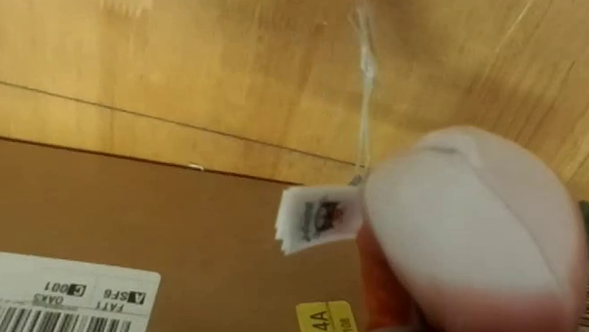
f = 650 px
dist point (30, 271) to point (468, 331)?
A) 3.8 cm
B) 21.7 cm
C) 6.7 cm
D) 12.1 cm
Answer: B
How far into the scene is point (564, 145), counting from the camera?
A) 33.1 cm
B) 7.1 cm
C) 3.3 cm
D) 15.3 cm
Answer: A
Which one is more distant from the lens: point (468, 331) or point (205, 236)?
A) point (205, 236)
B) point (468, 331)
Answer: A
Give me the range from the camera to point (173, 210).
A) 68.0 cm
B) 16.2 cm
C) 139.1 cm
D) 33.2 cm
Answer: D
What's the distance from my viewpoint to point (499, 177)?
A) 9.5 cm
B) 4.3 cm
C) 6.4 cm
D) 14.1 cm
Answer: D
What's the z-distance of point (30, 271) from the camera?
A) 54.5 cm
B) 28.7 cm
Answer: B
